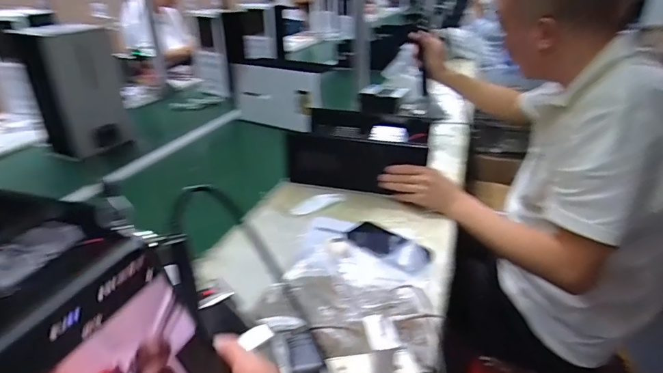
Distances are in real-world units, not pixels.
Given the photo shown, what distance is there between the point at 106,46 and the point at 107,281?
1.188m

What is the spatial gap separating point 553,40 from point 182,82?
1449 millimetres

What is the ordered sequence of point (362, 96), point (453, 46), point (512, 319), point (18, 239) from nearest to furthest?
point (18, 239) → point (512, 319) → point (362, 96) → point (453, 46)

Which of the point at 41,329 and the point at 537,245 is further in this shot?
the point at 537,245

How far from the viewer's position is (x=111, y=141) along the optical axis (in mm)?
1215

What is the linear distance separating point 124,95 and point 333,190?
3.720ft

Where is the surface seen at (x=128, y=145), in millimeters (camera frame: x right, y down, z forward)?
(-655, -131, 1322)

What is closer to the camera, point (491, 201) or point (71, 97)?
point (71, 97)

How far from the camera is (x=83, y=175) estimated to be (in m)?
1.249

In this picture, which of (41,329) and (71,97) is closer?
(41,329)

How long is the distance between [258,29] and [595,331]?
184.6cm

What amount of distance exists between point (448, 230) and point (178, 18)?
2151 mm

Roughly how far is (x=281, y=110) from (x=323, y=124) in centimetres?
25.4

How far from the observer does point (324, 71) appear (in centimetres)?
161.9

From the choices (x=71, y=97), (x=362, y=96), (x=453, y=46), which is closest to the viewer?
(x=71, y=97)

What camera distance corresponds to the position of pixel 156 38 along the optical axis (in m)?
1.652

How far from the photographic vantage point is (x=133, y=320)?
7.01 inches

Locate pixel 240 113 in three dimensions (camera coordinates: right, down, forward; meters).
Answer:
(-0.314, -0.252, 1.418)

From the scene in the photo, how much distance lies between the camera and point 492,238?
2.589 feet

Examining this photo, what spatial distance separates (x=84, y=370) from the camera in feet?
0.529

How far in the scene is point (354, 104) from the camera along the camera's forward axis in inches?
61.65

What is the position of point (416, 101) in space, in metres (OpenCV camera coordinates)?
(0.264, -0.264, 1.268)

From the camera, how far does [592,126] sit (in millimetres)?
671
